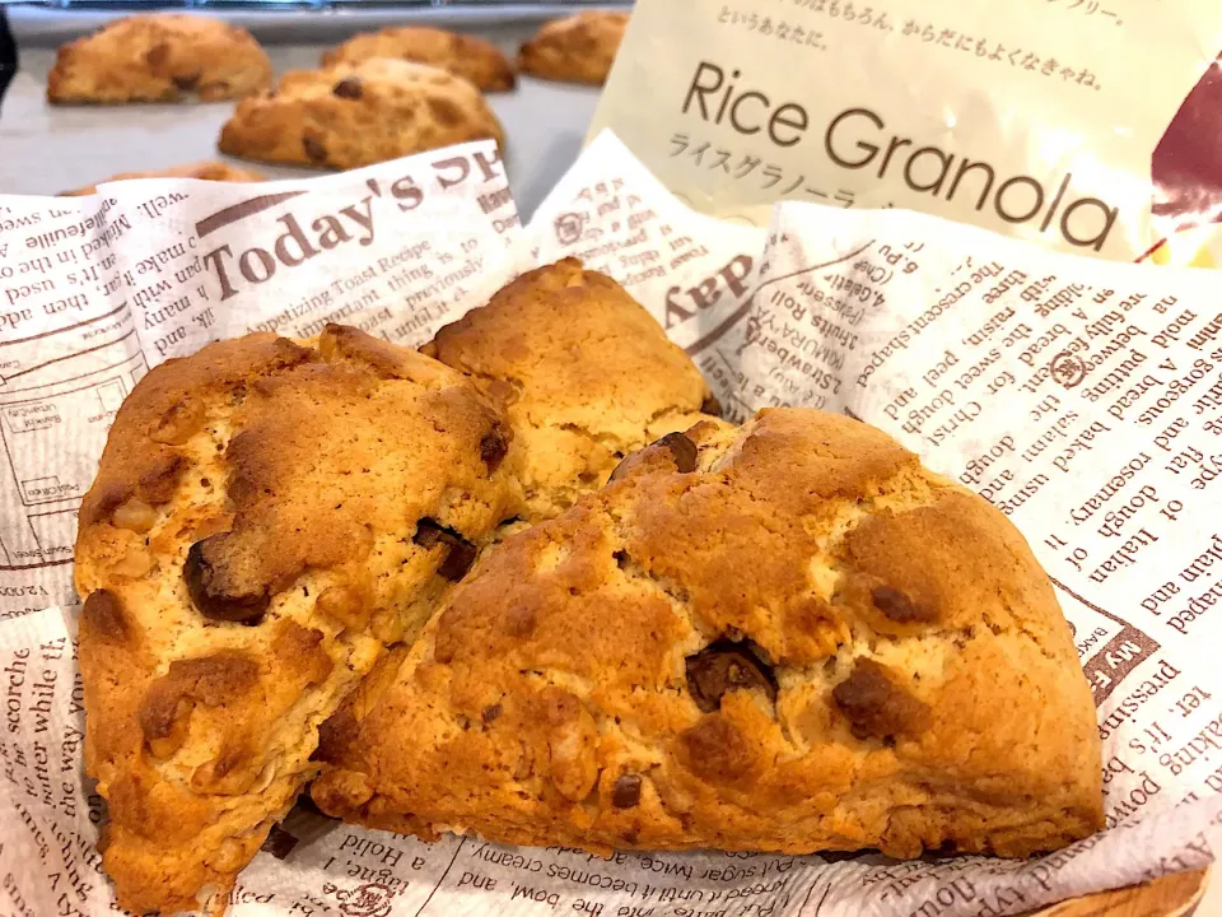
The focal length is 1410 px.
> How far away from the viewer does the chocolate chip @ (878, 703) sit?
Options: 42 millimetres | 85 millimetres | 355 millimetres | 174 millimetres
174 millimetres
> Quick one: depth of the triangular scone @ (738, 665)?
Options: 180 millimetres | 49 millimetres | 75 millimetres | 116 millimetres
180 millimetres
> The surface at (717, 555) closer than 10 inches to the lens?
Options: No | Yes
Yes
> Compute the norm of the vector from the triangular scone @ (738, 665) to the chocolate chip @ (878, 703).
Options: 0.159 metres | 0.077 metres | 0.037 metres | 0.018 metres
0.018 metres
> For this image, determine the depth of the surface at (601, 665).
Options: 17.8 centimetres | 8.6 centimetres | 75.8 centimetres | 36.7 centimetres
17.8 centimetres
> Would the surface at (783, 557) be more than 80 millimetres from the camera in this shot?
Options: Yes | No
Yes
